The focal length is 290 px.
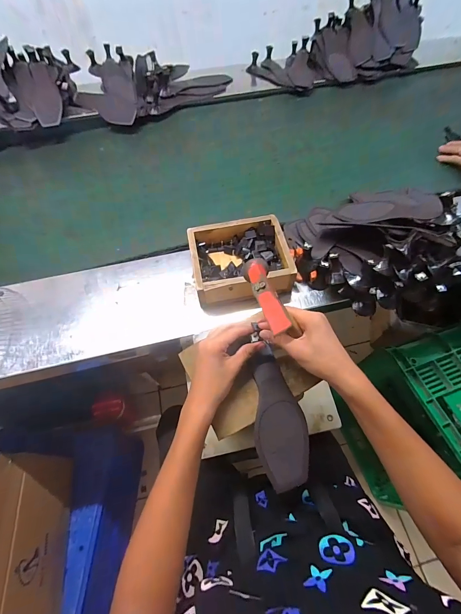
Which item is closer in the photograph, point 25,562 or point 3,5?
point 25,562

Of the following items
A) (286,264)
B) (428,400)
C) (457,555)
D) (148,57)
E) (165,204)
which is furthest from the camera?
(148,57)

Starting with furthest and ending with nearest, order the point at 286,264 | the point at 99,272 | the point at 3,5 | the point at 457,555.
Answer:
1. the point at 3,5
2. the point at 99,272
3. the point at 286,264
4. the point at 457,555

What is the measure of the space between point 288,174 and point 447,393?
660 mm

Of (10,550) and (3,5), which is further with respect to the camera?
(3,5)

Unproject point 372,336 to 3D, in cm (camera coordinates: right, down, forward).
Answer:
(63.8, 13.3, 130.0)

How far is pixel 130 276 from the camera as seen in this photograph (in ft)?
1.900

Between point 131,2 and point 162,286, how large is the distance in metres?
1.619

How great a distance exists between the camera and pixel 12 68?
2.710 feet

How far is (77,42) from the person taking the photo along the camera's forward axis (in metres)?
1.374

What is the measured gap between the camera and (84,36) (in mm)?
1363

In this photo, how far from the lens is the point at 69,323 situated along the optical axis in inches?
21.02

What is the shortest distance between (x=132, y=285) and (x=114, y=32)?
5.138ft

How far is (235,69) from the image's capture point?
0.970 metres

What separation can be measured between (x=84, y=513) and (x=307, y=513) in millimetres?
713

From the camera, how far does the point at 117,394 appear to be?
3.392ft

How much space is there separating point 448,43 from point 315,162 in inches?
28.79

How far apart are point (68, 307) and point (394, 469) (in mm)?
582

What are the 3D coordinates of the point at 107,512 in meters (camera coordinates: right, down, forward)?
(-0.368, 0.613, 0.862)

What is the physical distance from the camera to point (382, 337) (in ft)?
3.975

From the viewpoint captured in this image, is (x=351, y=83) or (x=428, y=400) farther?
(x=351, y=83)

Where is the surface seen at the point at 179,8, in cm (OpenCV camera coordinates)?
(-25.2, -147.8, 142.7)

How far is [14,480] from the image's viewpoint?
626 mm
